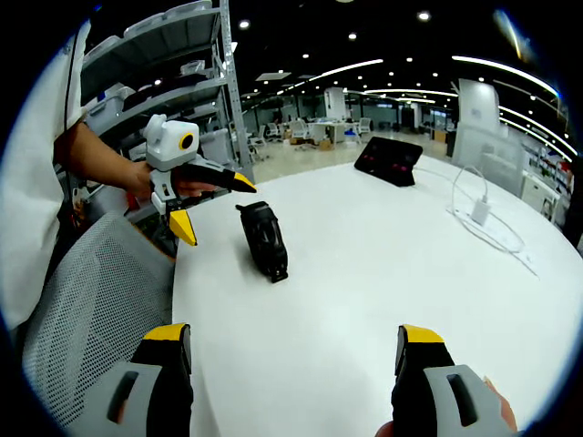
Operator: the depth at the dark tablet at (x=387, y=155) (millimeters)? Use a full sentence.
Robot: The depth of the dark tablet at (x=387, y=155) is 532 mm.
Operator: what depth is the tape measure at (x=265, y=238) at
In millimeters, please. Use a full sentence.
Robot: From the viewpoint of this photo, the tape measure at (x=265, y=238) is 243 mm away.
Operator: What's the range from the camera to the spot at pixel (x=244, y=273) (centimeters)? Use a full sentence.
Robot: The depth of the spot at pixel (x=244, y=273) is 26.4 cm.
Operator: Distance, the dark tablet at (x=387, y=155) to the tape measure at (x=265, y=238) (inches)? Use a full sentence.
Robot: From the dark tablet at (x=387, y=155) to the tape measure at (x=265, y=238) it is 20.0 in.
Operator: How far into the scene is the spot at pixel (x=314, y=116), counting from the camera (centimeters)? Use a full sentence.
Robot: From the viewpoint of this photo, the spot at pixel (x=314, y=116) is 515.5 cm away.
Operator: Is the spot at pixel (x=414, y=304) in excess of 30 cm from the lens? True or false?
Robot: False
